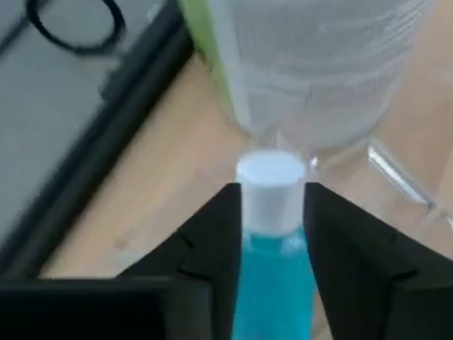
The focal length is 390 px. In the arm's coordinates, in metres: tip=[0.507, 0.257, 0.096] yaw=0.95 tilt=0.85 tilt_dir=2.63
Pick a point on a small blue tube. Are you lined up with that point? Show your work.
Small blue tube: at (270, 250)
Where the gripper would land if lowered vertically: (271, 201)
Offset right in the picture ≈ -0.001 m
Offset up in the picture ≈ -0.012 m
Picture right, in the arm's axes = (cos(yaw), sin(yaw)) = (cos(0.95), sin(0.95)) = (0.582, 0.813)
Picture up, in the arm's axes = (-sin(yaw), cos(yaw)) = (-0.813, 0.582)
Move = offset right · picture right + offset up · picture up = -0.001 · (0.582, 0.813) + (-0.012) · (-0.813, 0.582) = (0.009, -0.008) m
Goal = tip + move = (0.507, 0.257) + (0.009, -0.008) = (0.516, 0.249) m
Distance to move = √(0.009² + (-0.008)²) = 0.012 m
Lined up (within 0.02 m)? 0.012 < 0.02, so yes
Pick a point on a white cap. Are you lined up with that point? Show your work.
White cap: at (270, 175)
Where the gripper would land if lowered vertically: (271, 201)
Offset right in the picture ≈ 0.001 m
Offset up in the picture ≈ 0.008 m
Picture right, in the arm's axes = (cos(yaw), sin(yaw)) = (cos(0.95), sin(0.95)) = (0.582, 0.813)
Picture up, in the arm's axes = (-sin(yaw), cos(yaw)) = (-0.813, 0.582)
Move = offset right · picture right + offset up · picture up = 0.001 · (0.582, 0.813) + 0.008 · (-0.813, 0.582) = (-0.006, 0.005) m
Goal = tip + move = (0.507, 0.257) + (-0.006, 0.005) = (0.501, 0.262) m
Distance to move = √((-0.006)² + 0.005²) = 0.008 m
Lined up (within 0.02 m)? 0.008 < 0.02, so yes
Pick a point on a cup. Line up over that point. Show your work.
Cup: at (435, 178)
Where the gripper would land if lowered vertically: (271, 201)
Offset right in the picture ≈ 0.079 m
Offset up in the picture ≈ 0.034 m
Picture right, in the arm's axes = (cos(yaw), sin(yaw)) = (cos(0.95), sin(0.95)) = (0.582, 0.813)
Picture up, in the arm's axes = (-sin(yaw), cos(yaw)) = (-0.813, 0.582)
Move = offset right · picture right + offset up · picture up = 0.079 · (0.582, 0.813) + 0.034 · (-0.813, 0.582) = (0.018, 0.084) m
Goal = tip + move = (0.507, 0.257) + (0.018, 0.084) = (0.525, 0.341) m
Distance to move = √(0.018² + 0.084²) = 0.086 m
Already lined up (within 0.02 m)? 0.086 ≥ 0.02, so no
